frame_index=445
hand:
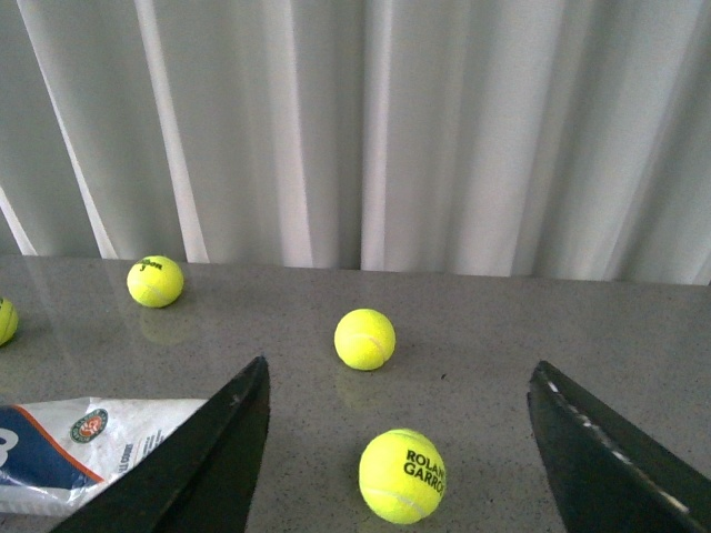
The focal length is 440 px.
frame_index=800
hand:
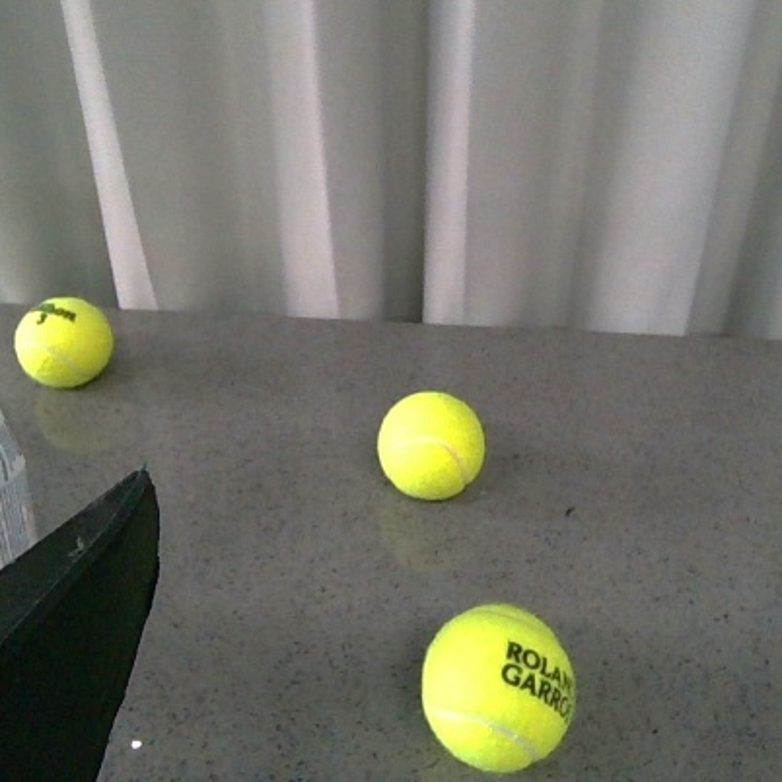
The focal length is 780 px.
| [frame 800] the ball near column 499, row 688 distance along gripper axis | 12 cm. |
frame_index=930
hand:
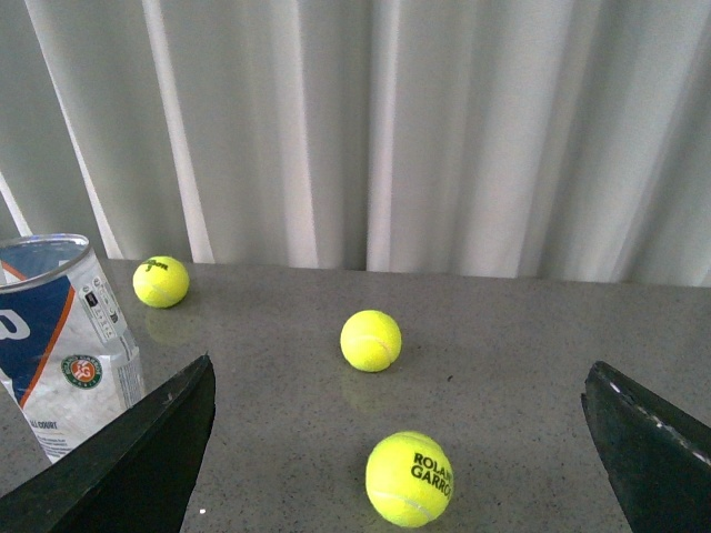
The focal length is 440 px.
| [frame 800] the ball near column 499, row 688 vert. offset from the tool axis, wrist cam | 21 cm down. |
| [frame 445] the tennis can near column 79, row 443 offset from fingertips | 23 cm left, then 22 cm down, then 16 cm forward. |
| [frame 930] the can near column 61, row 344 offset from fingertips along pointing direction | 12 cm. |
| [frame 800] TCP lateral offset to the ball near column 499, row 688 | 3 cm right. |
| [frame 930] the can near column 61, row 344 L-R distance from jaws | 18 cm left. |
